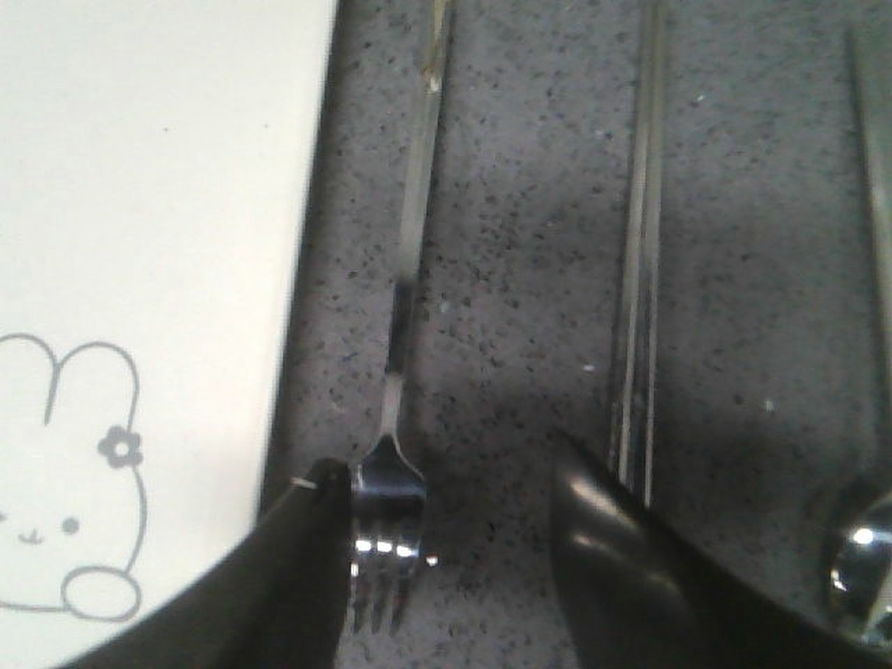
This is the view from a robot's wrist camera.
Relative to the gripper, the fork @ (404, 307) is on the left.
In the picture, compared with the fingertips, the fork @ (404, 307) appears higher.
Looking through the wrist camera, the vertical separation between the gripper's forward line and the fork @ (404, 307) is 0.5cm up.
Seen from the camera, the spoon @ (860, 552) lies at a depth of 19.6cm.
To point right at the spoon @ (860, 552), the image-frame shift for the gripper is down.
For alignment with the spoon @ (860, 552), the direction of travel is right.
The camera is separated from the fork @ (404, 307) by 19.7cm.
